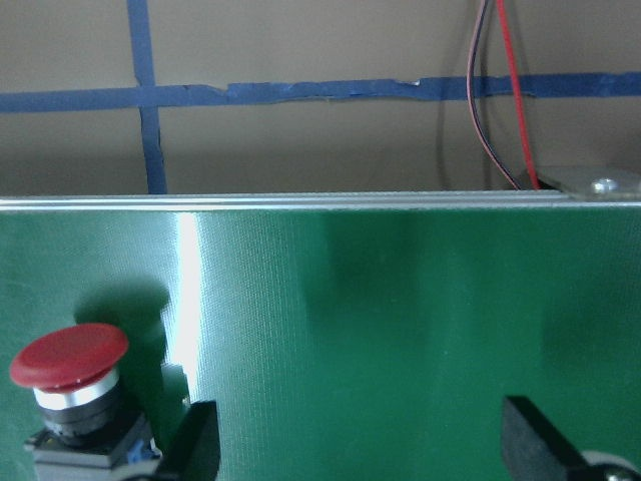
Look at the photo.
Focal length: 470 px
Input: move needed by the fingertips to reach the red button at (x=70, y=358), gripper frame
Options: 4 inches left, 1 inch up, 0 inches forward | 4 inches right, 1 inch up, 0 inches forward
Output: 4 inches left, 1 inch up, 0 inches forward
